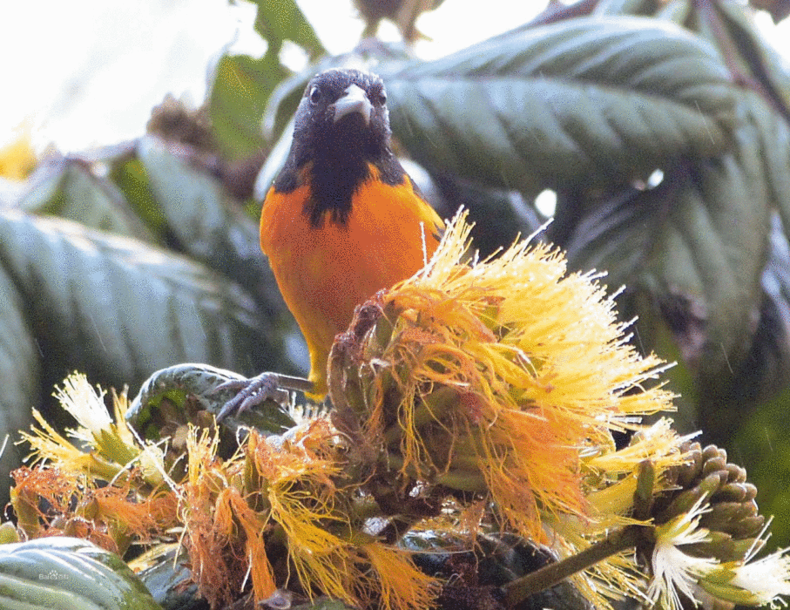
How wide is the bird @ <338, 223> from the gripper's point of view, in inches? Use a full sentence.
The physical width of the bird @ <338, 223> comes out to 1.9 inches.
